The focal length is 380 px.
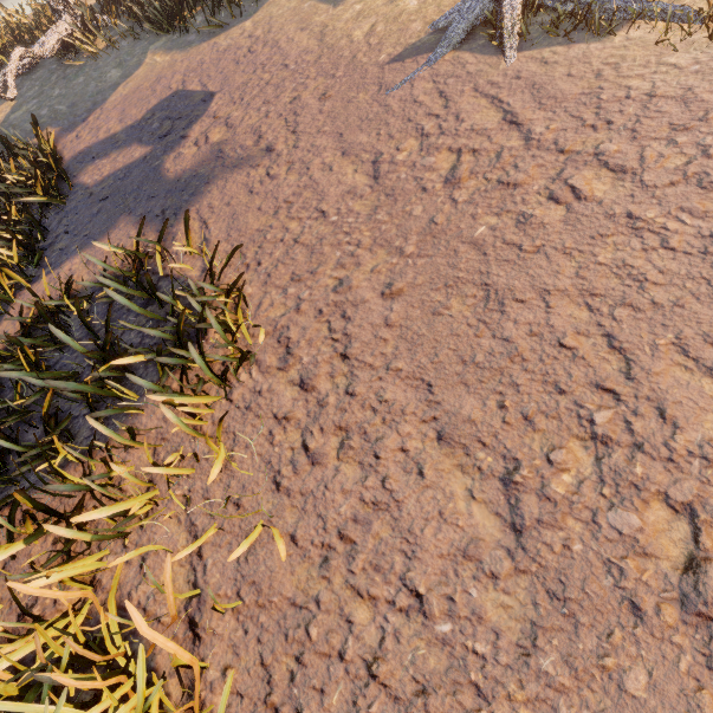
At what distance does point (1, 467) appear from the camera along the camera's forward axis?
497 centimetres

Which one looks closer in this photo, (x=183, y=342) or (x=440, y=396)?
(x=440, y=396)

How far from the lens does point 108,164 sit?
866cm

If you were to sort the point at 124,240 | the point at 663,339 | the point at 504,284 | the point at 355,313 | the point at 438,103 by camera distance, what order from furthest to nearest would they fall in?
1. the point at 124,240
2. the point at 438,103
3. the point at 355,313
4. the point at 504,284
5. the point at 663,339

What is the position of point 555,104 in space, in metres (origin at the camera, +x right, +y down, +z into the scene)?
(2.79, -3.53, 5.37)

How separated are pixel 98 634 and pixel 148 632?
0.90 m

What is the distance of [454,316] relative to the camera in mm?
4208

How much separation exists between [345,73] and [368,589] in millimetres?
8633

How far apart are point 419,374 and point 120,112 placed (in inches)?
435

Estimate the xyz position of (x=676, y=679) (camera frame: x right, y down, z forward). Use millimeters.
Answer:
(2071, 2089, 2410)

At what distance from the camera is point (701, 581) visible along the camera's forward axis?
8.55ft

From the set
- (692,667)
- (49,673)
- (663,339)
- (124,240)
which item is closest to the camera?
(692,667)

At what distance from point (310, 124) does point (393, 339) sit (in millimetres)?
5052

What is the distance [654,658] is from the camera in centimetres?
249

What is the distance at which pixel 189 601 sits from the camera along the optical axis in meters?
3.45

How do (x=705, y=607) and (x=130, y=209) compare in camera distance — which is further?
(x=130, y=209)

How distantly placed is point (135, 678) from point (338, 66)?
32.0ft

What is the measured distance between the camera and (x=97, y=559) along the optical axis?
12.9 feet

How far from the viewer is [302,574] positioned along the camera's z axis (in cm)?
332

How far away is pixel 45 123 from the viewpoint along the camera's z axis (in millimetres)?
10954

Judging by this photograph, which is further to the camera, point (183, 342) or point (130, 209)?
point (130, 209)

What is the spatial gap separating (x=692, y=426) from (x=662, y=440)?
0.26 m

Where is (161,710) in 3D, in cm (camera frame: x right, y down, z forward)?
(-161, 292, 308)
